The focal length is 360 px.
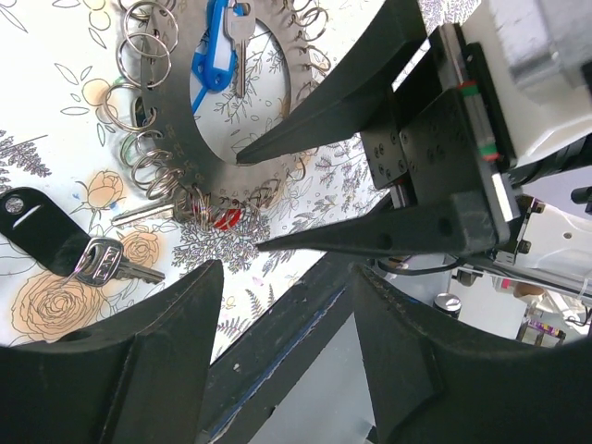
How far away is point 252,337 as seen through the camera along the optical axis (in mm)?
304

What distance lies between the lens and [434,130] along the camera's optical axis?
148mm

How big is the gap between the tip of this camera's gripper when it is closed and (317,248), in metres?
0.042

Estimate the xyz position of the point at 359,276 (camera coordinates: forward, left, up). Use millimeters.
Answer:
(129, -25, -18)

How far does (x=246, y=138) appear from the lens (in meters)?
0.235

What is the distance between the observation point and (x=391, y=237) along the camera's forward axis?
0.516 ft

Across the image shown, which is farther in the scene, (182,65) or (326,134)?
(326,134)

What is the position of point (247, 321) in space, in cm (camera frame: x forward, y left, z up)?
(28.8, 3.3, -7.6)

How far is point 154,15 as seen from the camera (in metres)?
0.167

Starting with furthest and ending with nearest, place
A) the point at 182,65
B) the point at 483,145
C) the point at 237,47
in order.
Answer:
1. the point at 237,47
2. the point at 182,65
3. the point at 483,145

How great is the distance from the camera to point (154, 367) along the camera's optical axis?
2.97 inches

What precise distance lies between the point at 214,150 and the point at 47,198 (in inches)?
3.64

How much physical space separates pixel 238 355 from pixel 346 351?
0.729 ft

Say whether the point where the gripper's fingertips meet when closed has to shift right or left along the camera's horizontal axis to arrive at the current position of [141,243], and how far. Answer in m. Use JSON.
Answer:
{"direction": "left", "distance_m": 0.078}

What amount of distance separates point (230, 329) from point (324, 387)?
0.231 meters

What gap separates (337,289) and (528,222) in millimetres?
215

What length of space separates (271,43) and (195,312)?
189mm

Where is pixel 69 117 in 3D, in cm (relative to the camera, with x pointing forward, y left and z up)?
(15.2, 9.3, 4.5)

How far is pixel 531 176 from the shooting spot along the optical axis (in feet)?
0.558

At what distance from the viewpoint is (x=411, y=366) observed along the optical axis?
0.075 meters

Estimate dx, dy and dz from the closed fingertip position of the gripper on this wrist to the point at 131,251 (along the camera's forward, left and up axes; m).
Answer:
(0.043, 0.082, 0.004)

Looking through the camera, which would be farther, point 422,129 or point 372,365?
point 422,129

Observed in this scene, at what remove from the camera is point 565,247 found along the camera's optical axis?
36.4cm

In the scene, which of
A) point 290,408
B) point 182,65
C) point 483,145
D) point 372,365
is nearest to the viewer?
point 372,365

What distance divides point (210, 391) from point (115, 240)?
0.523 feet

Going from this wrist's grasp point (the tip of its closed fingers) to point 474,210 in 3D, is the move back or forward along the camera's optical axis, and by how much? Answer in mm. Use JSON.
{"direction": "back", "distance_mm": 22}
